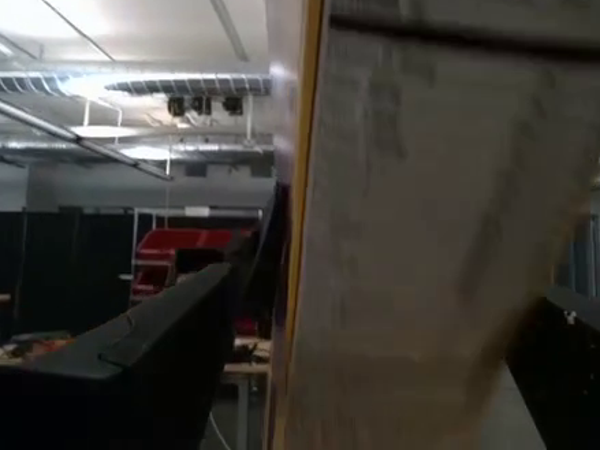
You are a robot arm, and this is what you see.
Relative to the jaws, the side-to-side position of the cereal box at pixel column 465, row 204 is 1.2cm to the right.
